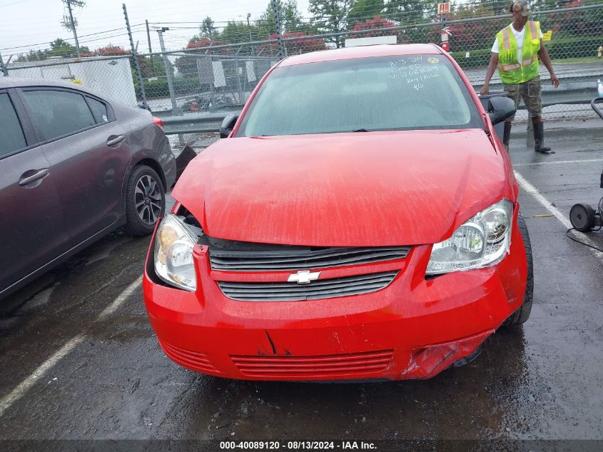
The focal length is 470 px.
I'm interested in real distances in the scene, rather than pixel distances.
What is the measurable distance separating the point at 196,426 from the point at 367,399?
77cm

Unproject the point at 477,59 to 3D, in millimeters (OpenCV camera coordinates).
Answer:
(3607, -3416, 9742)

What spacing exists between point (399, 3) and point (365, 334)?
11288 mm

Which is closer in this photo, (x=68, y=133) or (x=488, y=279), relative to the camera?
(x=488, y=279)

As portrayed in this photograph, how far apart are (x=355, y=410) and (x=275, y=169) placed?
1.18 metres

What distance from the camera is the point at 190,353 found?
1977mm

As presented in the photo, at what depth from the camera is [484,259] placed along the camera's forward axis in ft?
6.20

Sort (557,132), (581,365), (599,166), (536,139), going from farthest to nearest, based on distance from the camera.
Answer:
(557,132) → (536,139) → (599,166) → (581,365)

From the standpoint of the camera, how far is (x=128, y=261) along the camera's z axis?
406 centimetres

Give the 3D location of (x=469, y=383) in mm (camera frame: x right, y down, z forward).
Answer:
(781, 731, 2207)

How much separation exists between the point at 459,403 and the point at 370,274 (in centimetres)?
79

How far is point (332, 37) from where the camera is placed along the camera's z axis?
9289 mm

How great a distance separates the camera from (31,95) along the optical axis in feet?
11.6

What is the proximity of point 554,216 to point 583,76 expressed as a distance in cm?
600

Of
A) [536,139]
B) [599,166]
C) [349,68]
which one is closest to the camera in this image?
[349,68]

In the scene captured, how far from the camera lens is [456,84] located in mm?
3076

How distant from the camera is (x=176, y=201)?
234 centimetres

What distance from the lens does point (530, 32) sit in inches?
241

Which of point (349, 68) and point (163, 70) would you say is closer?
point (349, 68)

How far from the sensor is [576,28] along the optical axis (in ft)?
29.3

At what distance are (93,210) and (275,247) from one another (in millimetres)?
2394

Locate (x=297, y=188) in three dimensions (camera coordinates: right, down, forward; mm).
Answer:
(-19, -165, 2113)

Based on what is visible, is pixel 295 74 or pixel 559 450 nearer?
pixel 559 450
